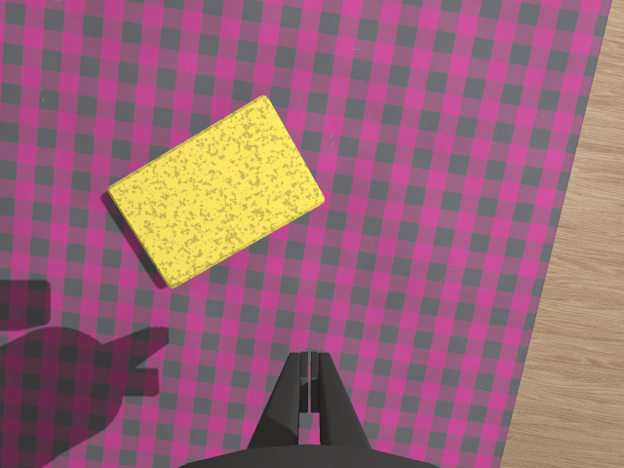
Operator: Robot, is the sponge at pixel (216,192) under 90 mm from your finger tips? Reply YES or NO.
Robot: NO
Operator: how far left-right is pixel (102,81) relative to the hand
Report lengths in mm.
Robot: left 125 mm
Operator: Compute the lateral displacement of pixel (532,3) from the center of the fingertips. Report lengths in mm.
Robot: right 131 mm
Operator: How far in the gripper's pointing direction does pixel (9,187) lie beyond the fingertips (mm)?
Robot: 153 mm
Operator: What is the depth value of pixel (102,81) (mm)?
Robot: 266 mm
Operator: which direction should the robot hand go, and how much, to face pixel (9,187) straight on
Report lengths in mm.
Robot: left 188 mm / up 44 mm
